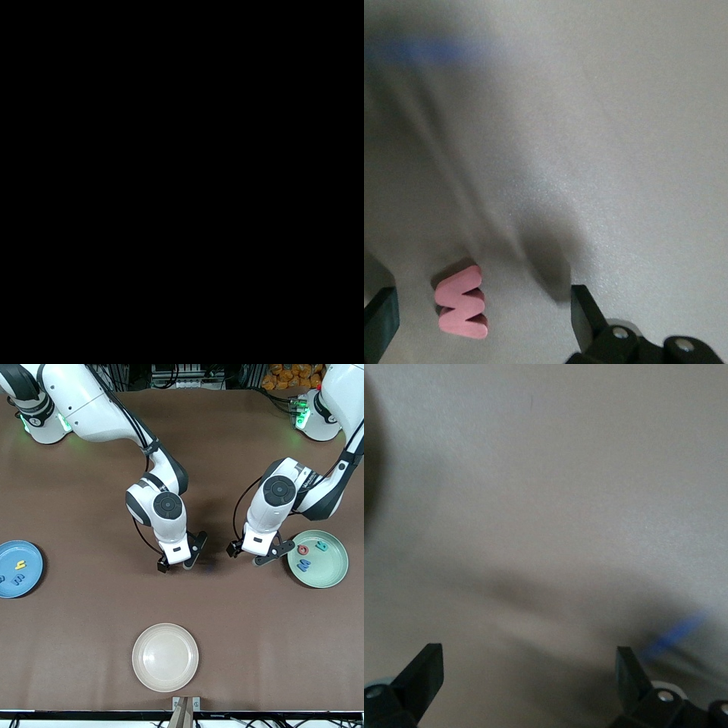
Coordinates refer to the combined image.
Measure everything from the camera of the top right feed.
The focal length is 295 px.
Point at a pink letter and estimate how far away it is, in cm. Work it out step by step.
Location: (462, 301)
Edge pixels: (456, 273), (464, 336)
Apparent size = sqrt((464 - 456)**2 + (336 - 273)**2) = 64 px
Real size ~ 3.3 cm
Distance = focal length * real size / apparent size = 295 * 3.3 / 64 = 15.2 cm
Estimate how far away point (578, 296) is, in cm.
13.4
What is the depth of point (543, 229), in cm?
15.2
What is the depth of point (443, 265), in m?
0.151
